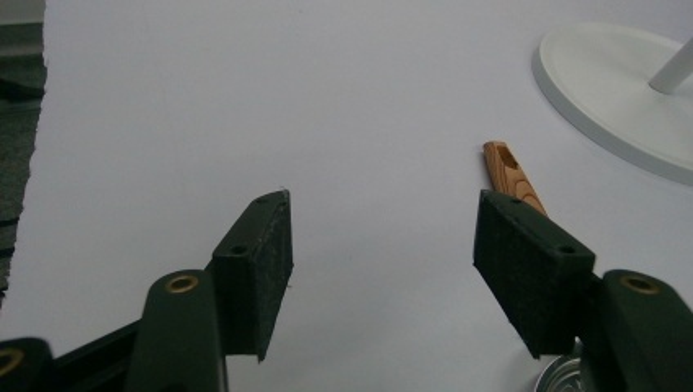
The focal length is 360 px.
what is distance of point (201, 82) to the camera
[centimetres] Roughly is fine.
25

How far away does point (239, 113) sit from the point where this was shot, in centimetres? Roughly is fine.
23

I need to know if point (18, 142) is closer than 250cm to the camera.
Yes

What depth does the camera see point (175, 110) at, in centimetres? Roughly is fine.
23

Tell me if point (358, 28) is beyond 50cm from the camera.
No

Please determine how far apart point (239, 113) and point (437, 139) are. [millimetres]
133

